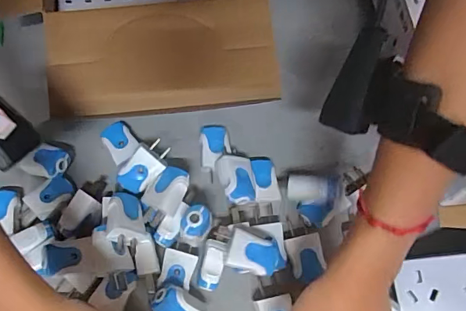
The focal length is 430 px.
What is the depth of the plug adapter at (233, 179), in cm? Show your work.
Endpoints: (235, 155), (235, 205)
Physical span ≈ 4.8 cm
Span in the image = 205 − 155 = 50 px
Depth = focal length × physical span / span in the image = 430 × 4.8 / 50 = 41.3 cm
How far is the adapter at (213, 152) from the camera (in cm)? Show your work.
Endpoints: (209, 125), (213, 173)
Physical span ≈ 4.9 cm
Span in the image = √((213 − 209)² + (173 − 125)²) = 48 px
Depth = focal length × physical span / span in the image = 430 × 4.9 / 48 = 43.9 cm
